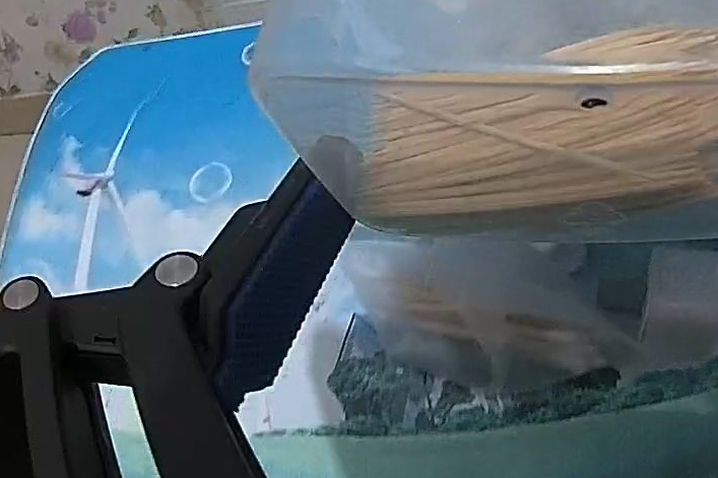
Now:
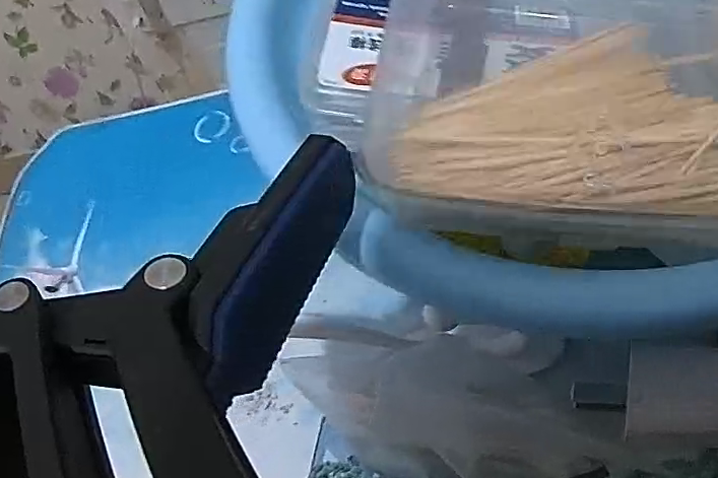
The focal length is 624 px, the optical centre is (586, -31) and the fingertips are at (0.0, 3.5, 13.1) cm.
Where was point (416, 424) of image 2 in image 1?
[448, 316]
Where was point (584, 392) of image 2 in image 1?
[606, 291]
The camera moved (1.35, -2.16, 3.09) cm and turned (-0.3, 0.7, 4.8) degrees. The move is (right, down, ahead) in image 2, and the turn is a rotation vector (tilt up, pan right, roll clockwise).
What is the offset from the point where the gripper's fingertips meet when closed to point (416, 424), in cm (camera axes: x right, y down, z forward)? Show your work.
Same point in image 1: (448, 316)
Lens distortion: too large to triangulate
Estimated depth ~ 14.9 cm
Right of the camera ~ -5.2 cm
Down from the camera ~ 14.0 cm
From the fingertips = (right, down, depth) - fingertips = (-5.2, 14.0, 14.9) - (0.0, 3.5, 13.1) = (-5.2, 10.5, 1.8) cm
Between the fingers? no
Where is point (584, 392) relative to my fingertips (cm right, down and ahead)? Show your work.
Same point in image 1: (606, 291)
Lens distortion: too large to triangulate
Estimated depth ~ 15.8 cm
Right of the camera ~ -0.1 cm
Down from the camera ~ 12.9 cm
From the fingertips = (right, down, depth) - fingertips = (-0.1, 12.9, 15.8) - (0.0, 3.5, 13.1) = (-0.1, 9.4, 2.7) cm
Between the fingers? no
